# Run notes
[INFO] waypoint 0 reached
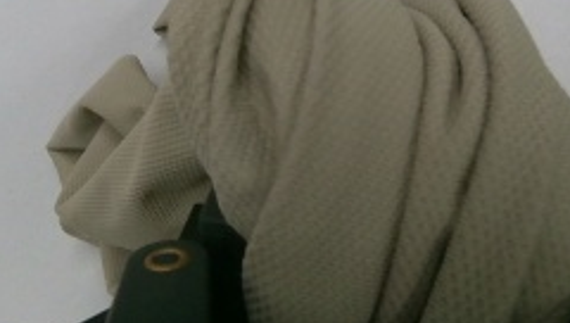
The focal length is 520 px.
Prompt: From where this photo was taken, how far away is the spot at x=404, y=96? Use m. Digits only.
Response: 0.07

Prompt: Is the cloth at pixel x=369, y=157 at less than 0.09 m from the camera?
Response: yes

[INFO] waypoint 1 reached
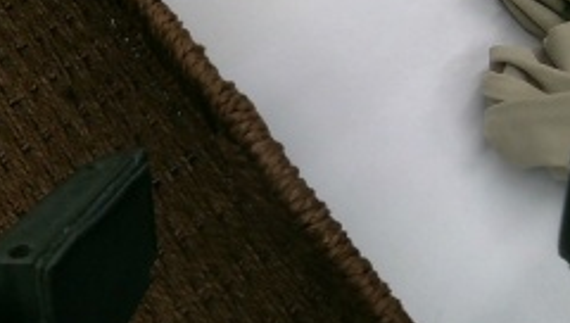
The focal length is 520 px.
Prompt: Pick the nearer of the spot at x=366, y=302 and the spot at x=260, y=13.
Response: spot at x=366, y=302

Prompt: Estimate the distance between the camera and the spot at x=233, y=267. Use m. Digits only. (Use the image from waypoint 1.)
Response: 0.22

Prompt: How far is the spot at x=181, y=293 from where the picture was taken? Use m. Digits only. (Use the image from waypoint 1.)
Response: 0.22

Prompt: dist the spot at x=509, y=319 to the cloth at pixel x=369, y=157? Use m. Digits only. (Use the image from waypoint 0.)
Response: 0.03

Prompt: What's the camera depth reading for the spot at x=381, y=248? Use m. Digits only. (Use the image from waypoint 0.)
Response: 0.07

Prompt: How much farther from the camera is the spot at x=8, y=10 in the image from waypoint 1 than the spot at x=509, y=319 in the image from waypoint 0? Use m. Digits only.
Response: 0.20

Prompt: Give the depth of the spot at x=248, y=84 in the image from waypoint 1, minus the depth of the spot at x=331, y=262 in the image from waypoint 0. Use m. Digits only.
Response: 0.18

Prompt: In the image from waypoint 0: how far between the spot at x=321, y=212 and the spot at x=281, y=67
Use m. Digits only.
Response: 0.02

